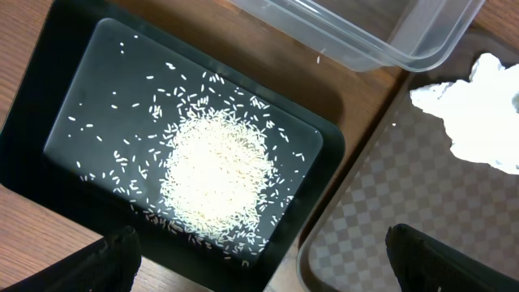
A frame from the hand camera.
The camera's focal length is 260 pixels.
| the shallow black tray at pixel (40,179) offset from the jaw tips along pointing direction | 0.144 meters. |
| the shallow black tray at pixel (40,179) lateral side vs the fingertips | Left. |
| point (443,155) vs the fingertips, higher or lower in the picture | Higher. |
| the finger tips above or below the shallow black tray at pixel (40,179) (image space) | Below. |
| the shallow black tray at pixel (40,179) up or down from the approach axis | Down. |
